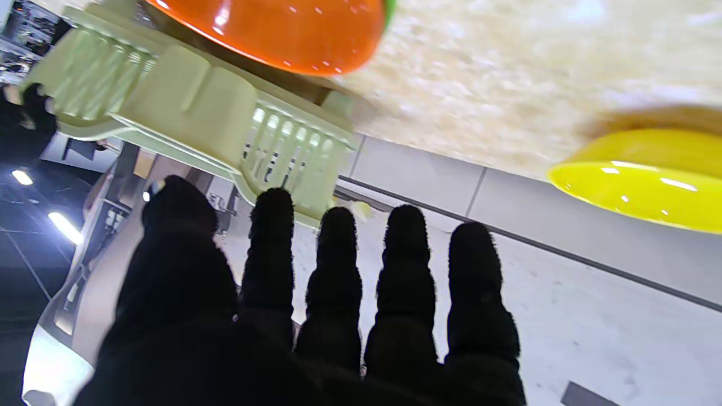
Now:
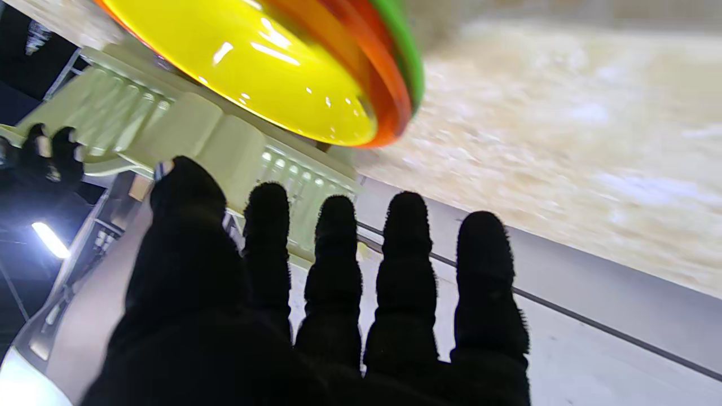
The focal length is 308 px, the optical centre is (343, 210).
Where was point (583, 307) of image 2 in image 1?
[589, 250]
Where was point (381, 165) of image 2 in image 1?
[380, 118]
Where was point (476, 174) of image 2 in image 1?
[475, 113]
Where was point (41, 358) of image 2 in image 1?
[66, 333]
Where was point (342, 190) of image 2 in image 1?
[339, 145]
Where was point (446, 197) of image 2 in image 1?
[447, 148]
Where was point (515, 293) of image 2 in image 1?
[520, 241]
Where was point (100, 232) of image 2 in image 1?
[110, 212]
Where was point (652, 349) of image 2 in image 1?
[660, 287]
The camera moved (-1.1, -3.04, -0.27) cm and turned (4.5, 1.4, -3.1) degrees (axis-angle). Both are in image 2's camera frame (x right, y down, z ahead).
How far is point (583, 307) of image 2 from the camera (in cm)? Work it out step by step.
Match in image 1: (589, 250)
Lens distortion: small
Without the rotation = (589, 250) rotated by (-4.5, -1.4, 3.1) degrees = (577, 287)
Shift in y = 287 − 307 = -20 px
Pixels from centre = 287 − 210 = 77 px
Depth = (focal length × move down − pixels from centre × move ahead) / shift = (308 × (-3.04) − 77 × (-0.27)) / (-20) = (-936.32 − (-20.79)) / (-20) = -915.53 / (-20) = 45.8 cm
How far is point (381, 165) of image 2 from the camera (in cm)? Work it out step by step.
Match in image 1: (380, 118)
Lens distortion: small
Without the rotation = (380, 118) rotated by (-4.5, -1.4, 3.1) degrees = (376, 146)
Shift in y = 146 − 165 = -19 px
Pixels from centre = 146 − 210 = -64 px
Depth = (focal length × move down − pixels from centre × move ahead) / shift = (308 × (-3.04) − (-64) × (-0.27)) / (-19) = (-936.32 − 17.28) / (-19) = -953.6 / (-19) = 50.2 cm
